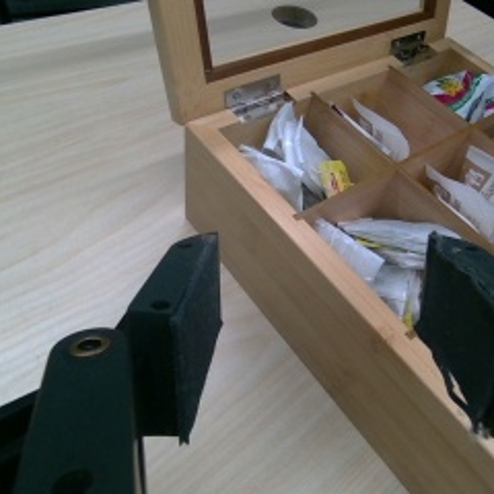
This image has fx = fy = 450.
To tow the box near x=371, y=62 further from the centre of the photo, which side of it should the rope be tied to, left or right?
Right
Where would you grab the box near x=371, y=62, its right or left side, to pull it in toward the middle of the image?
Left
